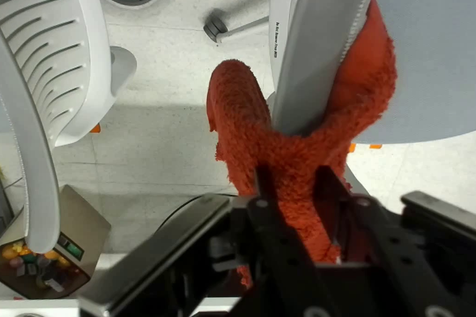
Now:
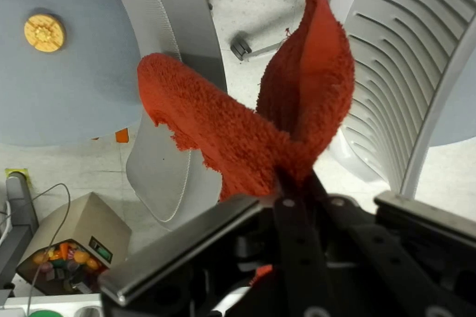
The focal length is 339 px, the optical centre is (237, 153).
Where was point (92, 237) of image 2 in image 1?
[61, 233]
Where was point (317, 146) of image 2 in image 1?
moved
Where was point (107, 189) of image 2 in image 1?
[82, 181]
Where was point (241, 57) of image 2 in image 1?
[214, 38]
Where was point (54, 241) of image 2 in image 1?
[24, 234]
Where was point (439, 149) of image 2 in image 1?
[448, 145]
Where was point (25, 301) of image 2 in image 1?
out of view
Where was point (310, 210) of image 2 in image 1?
on the gripper
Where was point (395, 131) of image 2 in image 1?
hidden
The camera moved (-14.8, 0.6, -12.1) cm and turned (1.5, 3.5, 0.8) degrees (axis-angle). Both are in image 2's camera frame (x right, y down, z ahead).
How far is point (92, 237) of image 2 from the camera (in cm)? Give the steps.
Match in image 1: (61, 233)
Lens distortion: small
Corrected for the turn = (61, 233) rotated by (-1.5, -3.5, -0.8) degrees = (34, 248)
Shift in x = 34 - 92 = -58 px
Pixels from centre = 34 - 237 = -203 px
Depth = (focal length * move right - pixels from centre * move ahead) / shift = (339 * (-14.8) - (-203) * (-12.1)) / (-58) = (-5017.2 - 2456.3) / (-58) = -7473.5 / (-58) = 128.9 cm
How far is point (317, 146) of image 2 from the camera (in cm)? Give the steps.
Match in image 1: it moved, so can't triangulate
Depth ≈ 15.7 cm
